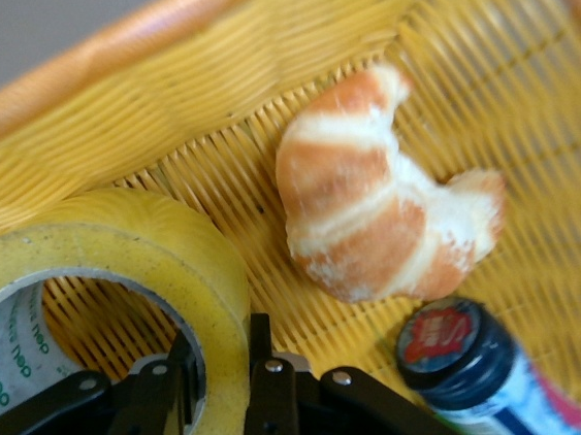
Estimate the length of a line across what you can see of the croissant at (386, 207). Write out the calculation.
Real size ~ 8.9 cm
Edge pixels: (297, 116), (460, 282)
Apparent size = sqrt((460 - 297)**2 + (282 - 116)**2) = 233 px
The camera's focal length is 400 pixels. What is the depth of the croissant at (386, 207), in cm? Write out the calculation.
Distance from the camera = focal length * real size / apparent size = 400 * 8.9 / 233 = 15.3 cm
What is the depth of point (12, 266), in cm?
11.6
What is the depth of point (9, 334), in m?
0.146
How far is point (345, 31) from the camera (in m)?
0.152
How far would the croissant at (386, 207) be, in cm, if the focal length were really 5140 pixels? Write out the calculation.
Distance from the camera = focal length * real size / apparent size = 5140 * 8.9 / 233 = 196.3 cm
